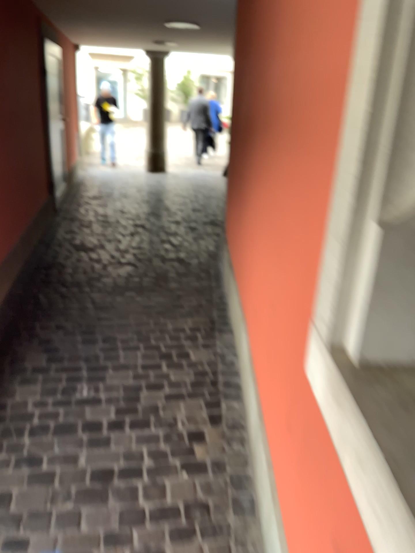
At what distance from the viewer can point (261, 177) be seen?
2.31 meters

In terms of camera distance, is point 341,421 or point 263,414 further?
point 263,414

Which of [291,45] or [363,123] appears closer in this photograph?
[363,123]

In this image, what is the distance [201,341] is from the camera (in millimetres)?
2732

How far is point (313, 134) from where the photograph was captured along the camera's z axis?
1.14m

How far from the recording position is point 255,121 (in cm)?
251

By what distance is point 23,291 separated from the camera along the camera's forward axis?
128 inches

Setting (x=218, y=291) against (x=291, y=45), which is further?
(x=218, y=291)

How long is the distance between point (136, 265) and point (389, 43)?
3232 mm

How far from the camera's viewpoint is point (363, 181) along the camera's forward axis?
83 centimetres

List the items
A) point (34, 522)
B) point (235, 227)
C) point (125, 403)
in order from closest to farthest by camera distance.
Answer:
point (34, 522) → point (125, 403) → point (235, 227)

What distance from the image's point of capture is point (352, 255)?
846 millimetres

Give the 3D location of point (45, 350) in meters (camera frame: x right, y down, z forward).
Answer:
(-0.88, 0.43, 2.55)

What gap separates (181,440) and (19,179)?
257cm

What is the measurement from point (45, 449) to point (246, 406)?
0.87 metres

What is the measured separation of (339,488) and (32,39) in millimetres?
4390

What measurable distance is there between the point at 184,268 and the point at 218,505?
94.8 inches

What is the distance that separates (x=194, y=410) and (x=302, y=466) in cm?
110

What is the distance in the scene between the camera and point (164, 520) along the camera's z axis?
5.09ft

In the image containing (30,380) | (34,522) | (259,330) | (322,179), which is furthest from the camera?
(30,380)

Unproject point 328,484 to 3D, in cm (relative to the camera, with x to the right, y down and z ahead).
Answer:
(23, 40, 87)

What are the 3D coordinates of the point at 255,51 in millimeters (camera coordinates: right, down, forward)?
(260, -1173, 2510)

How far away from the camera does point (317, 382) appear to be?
3.09ft
